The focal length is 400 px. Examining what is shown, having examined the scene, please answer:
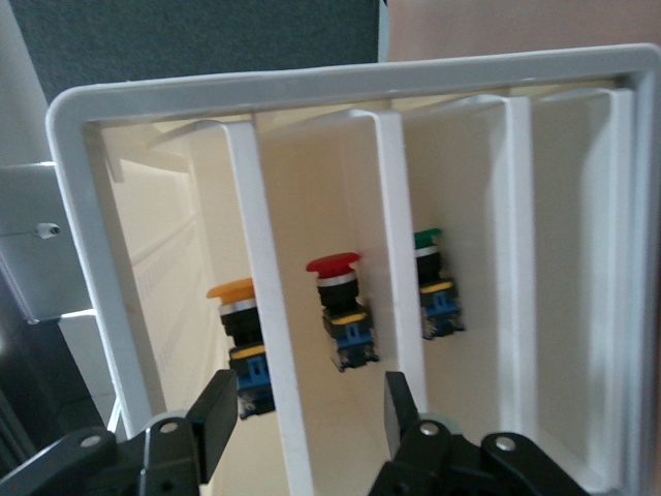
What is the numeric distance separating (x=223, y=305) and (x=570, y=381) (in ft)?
0.791

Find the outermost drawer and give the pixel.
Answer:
(187, 259)

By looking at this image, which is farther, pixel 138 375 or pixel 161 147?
pixel 161 147

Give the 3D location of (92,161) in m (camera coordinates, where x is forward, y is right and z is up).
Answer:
(0.155, -0.094, 0.035)

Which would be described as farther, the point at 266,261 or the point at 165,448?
the point at 266,261

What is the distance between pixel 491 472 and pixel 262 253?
0.116m

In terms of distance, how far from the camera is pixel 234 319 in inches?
9.12

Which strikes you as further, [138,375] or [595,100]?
[595,100]

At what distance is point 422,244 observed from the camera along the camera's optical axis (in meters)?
0.299

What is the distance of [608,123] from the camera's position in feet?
0.710

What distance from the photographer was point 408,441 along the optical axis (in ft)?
0.355

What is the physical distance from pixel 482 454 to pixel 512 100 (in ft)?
0.526

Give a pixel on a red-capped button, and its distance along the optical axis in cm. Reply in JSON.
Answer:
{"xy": [336, 280], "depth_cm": 27.5}

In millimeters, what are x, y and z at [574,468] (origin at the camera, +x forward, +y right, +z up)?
(277, 168, -151)

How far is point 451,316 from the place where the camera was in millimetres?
284

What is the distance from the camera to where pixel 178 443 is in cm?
10.6

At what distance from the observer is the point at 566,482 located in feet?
0.301

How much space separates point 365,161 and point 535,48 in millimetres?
192

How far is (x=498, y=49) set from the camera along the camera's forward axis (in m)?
0.338
